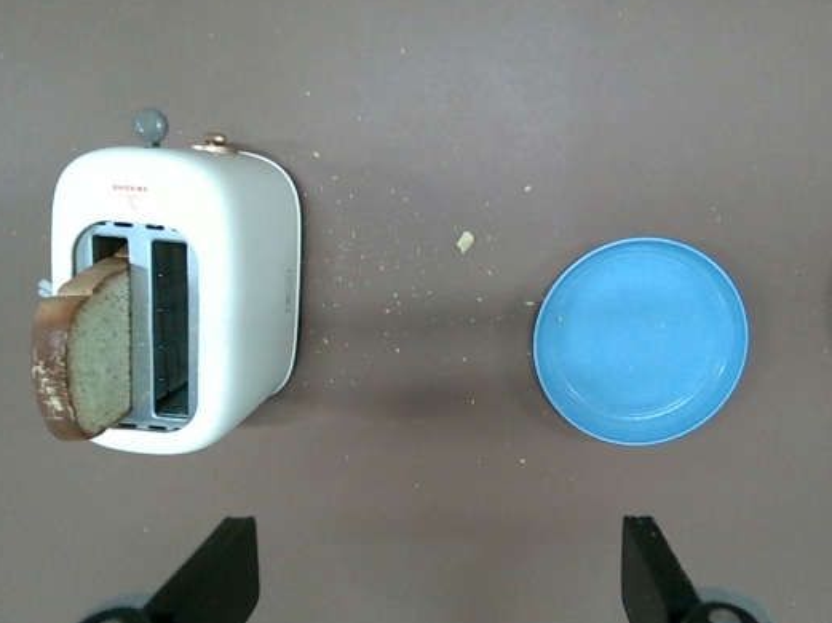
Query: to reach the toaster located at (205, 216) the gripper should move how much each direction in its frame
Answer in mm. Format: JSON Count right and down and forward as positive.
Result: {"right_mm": -178, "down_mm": -94, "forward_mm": 264}
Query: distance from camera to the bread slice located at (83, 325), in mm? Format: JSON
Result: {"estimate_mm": 379}
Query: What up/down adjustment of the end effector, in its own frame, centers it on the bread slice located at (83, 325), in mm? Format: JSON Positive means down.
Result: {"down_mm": -25}
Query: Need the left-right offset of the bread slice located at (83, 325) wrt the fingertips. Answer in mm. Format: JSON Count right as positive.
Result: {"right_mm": -236}
